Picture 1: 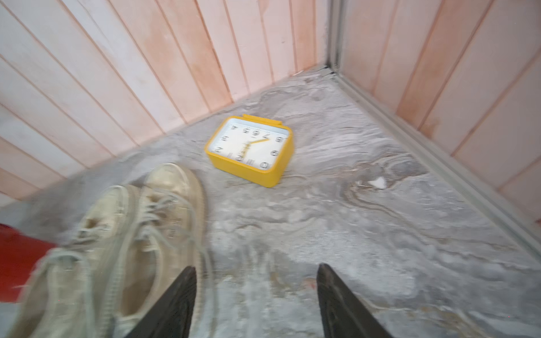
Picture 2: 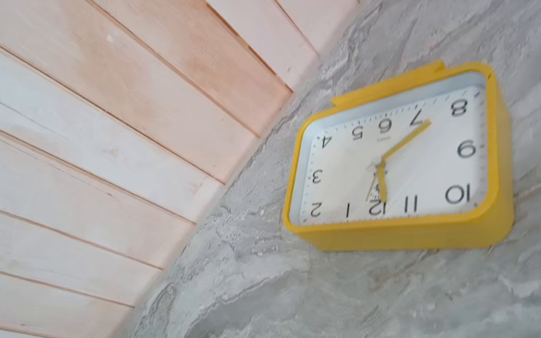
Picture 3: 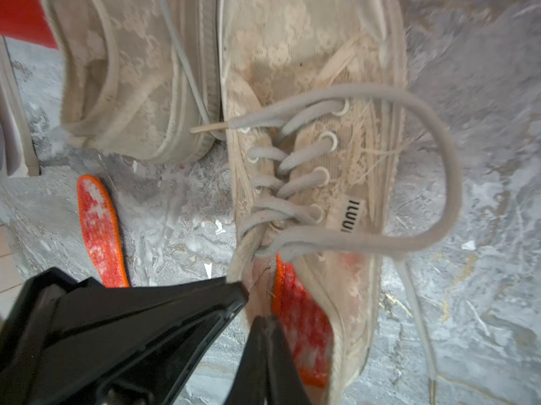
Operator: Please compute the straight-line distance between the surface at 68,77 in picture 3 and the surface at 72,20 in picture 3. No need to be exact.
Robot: around 3 cm
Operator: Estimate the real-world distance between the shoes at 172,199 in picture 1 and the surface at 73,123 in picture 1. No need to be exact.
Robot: around 33 cm
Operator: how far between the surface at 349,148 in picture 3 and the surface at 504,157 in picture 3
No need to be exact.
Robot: around 9 cm
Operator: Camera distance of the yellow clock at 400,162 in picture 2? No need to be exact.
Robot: around 22 cm
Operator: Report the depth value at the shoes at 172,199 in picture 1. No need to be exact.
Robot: around 31 cm
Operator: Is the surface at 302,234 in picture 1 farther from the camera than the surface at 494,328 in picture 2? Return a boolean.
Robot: true
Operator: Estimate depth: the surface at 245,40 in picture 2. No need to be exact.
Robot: around 37 cm
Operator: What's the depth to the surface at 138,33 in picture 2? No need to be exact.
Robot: around 34 cm
